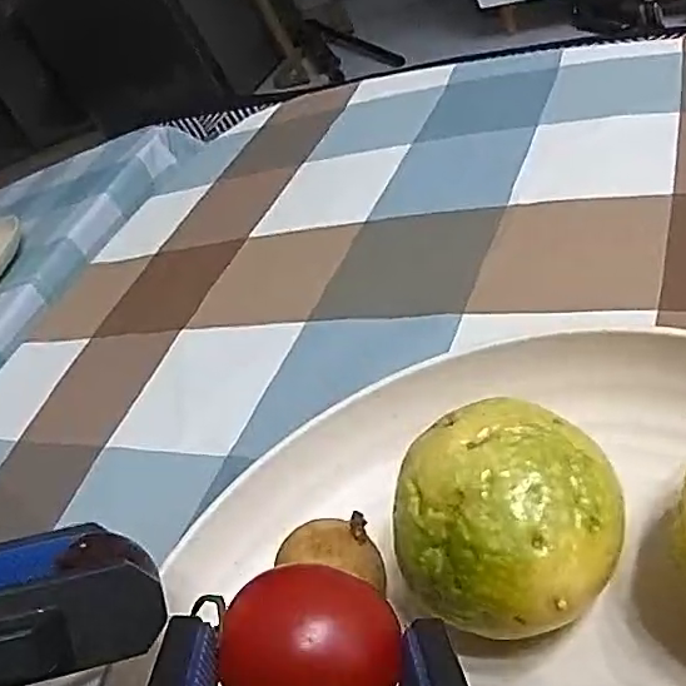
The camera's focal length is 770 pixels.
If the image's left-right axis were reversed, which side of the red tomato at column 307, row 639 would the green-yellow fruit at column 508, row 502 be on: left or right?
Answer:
left
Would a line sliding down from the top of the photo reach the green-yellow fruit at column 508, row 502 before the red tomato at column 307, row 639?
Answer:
yes
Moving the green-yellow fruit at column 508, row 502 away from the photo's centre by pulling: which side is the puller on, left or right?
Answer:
right
